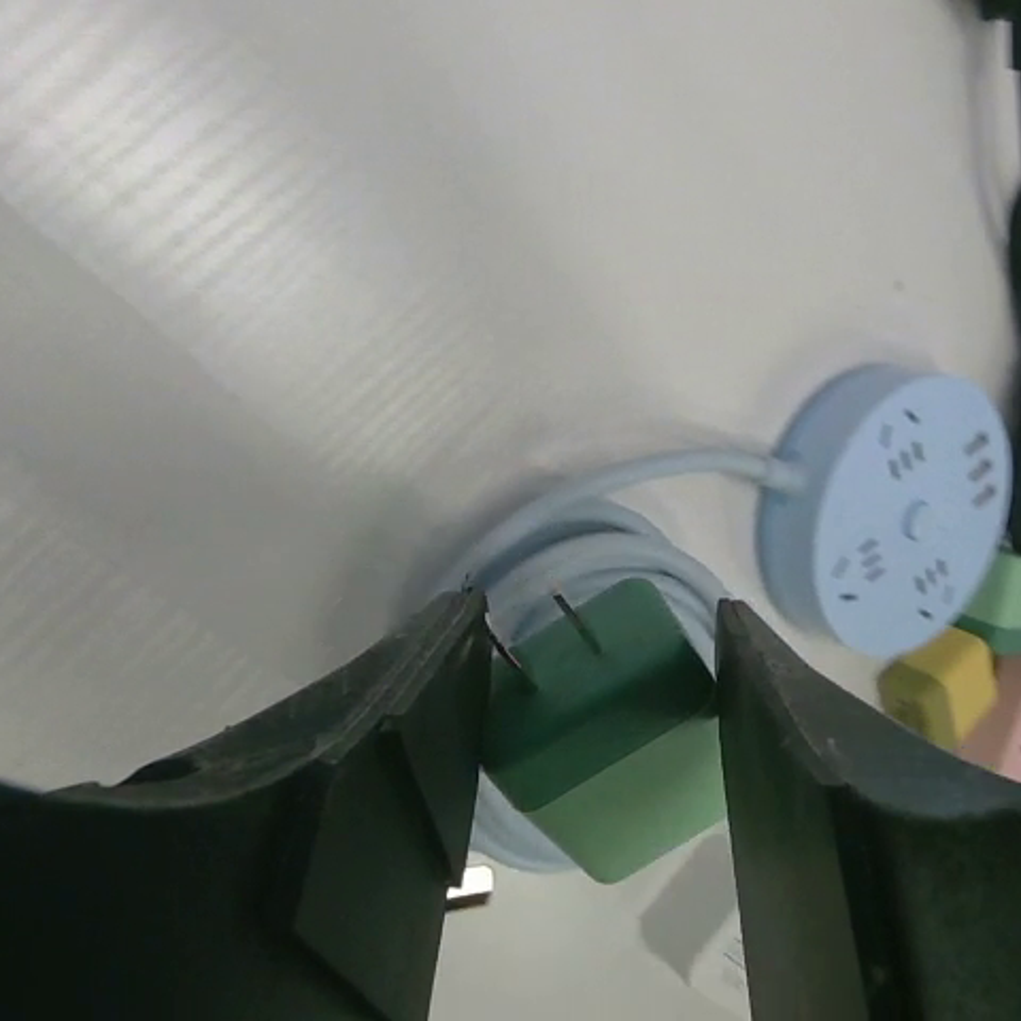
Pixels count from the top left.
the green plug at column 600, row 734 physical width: 4.0 centimetres.
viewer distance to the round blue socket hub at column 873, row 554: 29.9 centimetres.
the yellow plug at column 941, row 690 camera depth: 34.8 centimetres.
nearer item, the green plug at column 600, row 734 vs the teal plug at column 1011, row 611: The green plug.
